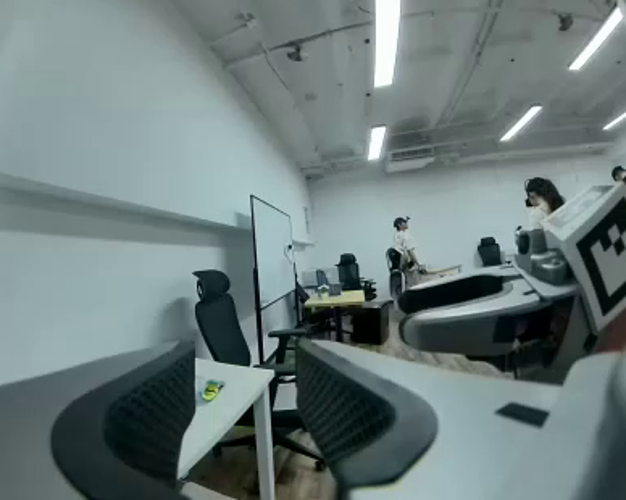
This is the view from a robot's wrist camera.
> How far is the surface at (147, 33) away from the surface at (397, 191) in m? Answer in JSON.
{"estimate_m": 5.04}
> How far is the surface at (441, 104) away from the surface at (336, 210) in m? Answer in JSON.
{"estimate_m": 2.81}
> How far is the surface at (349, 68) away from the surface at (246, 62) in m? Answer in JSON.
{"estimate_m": 1.31}
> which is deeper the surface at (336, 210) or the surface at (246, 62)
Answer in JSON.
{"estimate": "surface at (336, 210)"}
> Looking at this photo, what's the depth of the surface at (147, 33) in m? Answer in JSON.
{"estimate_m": 0.84}
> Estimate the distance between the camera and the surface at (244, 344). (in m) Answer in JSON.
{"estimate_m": 1.43}
